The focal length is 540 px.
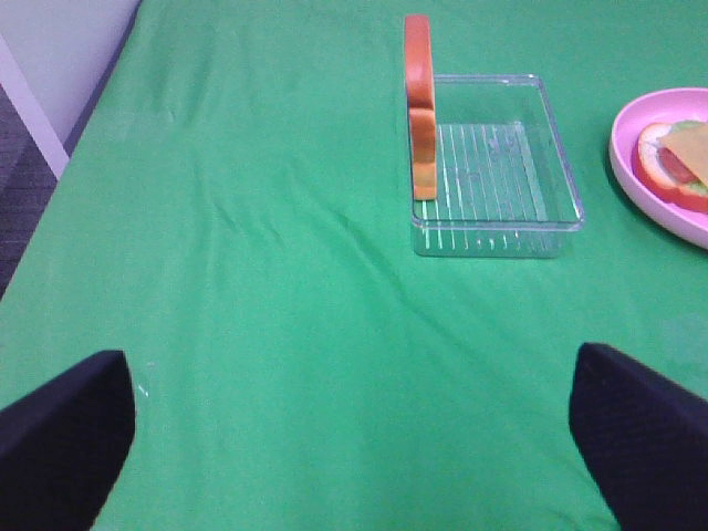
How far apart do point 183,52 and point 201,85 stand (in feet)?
0.237

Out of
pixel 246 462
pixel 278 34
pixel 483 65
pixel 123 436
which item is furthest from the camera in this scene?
pixel 278 34

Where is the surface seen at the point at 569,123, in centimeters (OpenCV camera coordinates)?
(22.3, -12.1, 56.6)

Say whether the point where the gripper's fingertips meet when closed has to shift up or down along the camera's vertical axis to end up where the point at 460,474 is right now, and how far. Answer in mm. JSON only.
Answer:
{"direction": "down", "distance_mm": 116}

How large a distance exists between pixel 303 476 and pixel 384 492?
0.052 meters

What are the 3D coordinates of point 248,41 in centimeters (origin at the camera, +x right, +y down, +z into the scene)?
(-12.5, -24.2, 66.3)

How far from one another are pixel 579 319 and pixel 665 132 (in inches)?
9.04

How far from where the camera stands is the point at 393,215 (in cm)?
48.7

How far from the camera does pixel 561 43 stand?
2.151ft

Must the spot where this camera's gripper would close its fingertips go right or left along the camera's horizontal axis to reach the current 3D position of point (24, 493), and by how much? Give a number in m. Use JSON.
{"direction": "left", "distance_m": 0.049}

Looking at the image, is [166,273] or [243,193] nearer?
[166,273]

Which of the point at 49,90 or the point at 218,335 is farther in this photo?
the point at 49,90

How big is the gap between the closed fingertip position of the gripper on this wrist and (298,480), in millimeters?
259

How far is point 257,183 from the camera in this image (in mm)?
513

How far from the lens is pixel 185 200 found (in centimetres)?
50.0

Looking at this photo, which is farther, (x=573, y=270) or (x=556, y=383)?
(x=573, y=270)

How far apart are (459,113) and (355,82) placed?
0.409 feet

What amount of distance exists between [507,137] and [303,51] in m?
0.264

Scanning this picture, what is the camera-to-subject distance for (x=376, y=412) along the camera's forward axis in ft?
1.230

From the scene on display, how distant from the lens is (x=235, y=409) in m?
0.377

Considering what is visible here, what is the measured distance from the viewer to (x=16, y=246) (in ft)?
4.246

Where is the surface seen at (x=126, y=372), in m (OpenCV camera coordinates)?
(-0.049, 0.028, 0.120)

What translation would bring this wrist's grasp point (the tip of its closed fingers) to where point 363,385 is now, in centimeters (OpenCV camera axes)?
(0.8, 7.0, 26.6)

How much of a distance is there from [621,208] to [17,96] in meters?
0.580

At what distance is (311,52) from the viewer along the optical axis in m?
0.648

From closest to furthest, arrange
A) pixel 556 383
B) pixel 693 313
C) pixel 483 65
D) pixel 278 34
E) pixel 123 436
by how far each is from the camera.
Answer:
pixel 123 436, pixel 556 383, pixel 693 313, pixel 483 65, pixel 278 34

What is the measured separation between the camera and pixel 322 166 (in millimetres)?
527
